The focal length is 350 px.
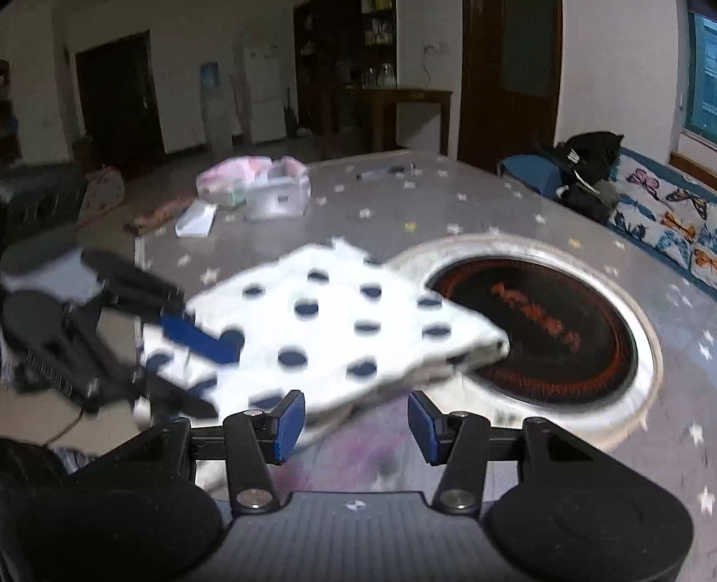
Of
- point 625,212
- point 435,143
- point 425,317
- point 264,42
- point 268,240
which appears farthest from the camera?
point 264,42

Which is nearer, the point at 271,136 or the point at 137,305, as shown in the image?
the point at 137,305

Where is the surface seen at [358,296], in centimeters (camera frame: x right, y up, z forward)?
(0.0, -0.4, 28.9)

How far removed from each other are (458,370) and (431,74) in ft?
10.09

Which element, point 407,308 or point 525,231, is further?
point 525,231

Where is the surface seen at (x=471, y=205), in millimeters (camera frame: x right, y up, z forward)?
(178, 136, 515)

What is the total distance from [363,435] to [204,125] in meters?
4.67

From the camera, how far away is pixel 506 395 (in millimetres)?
225

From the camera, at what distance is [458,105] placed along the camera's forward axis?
246.6 cm

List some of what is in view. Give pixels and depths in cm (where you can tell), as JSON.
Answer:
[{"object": "garment", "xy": [337, 332], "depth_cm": 24.9}, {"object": "white packet", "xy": [195, 220], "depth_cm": 48.3}, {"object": "clear box", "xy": [258, 183]}]

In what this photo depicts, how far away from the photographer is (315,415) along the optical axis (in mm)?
196

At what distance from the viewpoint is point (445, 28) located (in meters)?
2.20

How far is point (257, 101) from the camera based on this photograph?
374.9 centimetres

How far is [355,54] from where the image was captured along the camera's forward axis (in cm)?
319.4

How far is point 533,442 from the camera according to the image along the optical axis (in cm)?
6.9

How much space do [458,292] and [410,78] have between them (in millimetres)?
3147

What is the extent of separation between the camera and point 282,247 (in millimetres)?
411

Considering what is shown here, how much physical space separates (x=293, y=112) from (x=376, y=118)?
2332mm
